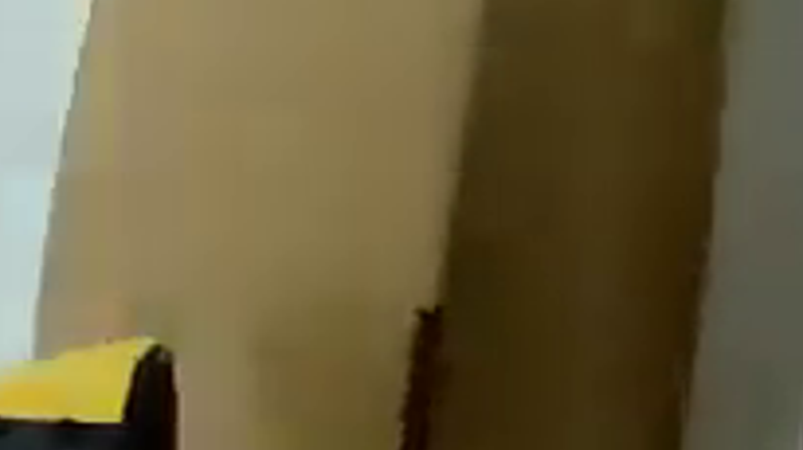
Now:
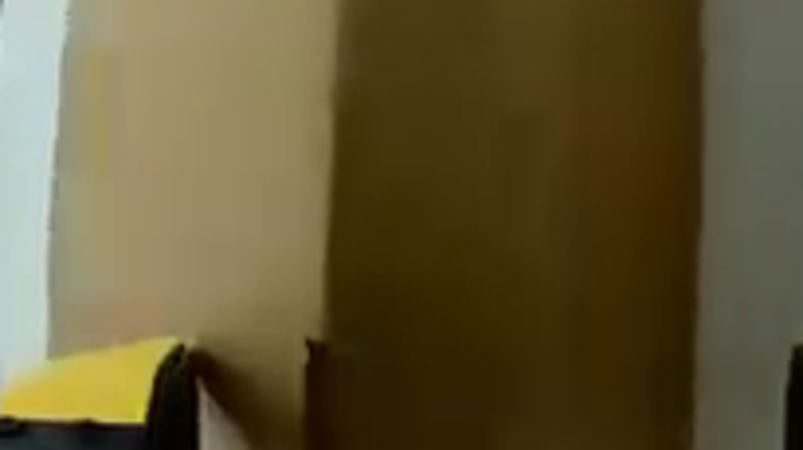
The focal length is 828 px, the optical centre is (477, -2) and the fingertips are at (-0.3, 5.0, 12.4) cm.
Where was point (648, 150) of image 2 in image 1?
[674, 169]
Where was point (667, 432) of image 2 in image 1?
[664, 436]
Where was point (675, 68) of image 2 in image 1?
[698, 95]
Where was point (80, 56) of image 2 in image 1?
[109, 35]
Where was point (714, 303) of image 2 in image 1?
[712, 318]
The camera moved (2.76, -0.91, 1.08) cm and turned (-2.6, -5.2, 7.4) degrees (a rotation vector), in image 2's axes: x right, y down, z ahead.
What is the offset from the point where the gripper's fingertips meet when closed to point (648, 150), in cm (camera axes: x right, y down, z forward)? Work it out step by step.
Match in image 1: (674, 169)
Lens distortion: small
Corrected for the turn = (674, 169) rotated by (2.6, 5.2, -7.4) degrees = (772, 102)
Disparity in x = 772 - 648 = 124 px
Pixels from centre = 772 - 477 = 295 px
Depth = (focal length * move right - pixels from centre * move ahead) / disparity = (828 * 2.76 - 295 * 1.08) / 124 = (2285.28 - 318.6) / 124 = 1966.68 / 124 = 15.9 cm
Right of the camera = (x - centre x) * depth / focal length = (648 - 477) * 15.9 / 828 = 3.3 cm
Down from the camera = (y - centre y) * depth / focal length = (150 - (-2)) * 15.9 / 828 = 2.9 cm
Offset = (right, down, depth) - fingertips = (3.3, 2.9, 15.9) - (-0.3, 5.0, 12.4) = (3.6, -2.1, 3.5) cm
Between the fingers? no
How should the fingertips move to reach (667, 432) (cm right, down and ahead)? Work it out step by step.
Match in image 1: (664, 436)
Lens distortion: significant, but it mostly cancels in the depth
Corrected for the turn = (664, 436) rotated by (2.6, 5.2, -7.4) degrees = (793, 368)
Disparity in x = 793 - 667 = 126 px
Pixels from centre = 793 - 477 = 316 px
Depth = (focal length * move right - pixels from centre * move ahead) / disparity = (828 * 2.76 - 316 * 1.08) / 126 = (2285.28 - 341.28) / 126 = 1944 / 126 = 15.4 cm
Right of the camera: about 4.0 cm
Down from the camera: about 9.1 cm
Offset = (right, down, depth) - fingertips = (4.0, 9.1, 15.4) - (-0.3, 5.0, 12.4) = (4.3, 4.1, 3.0) cm
Between the fingers? no
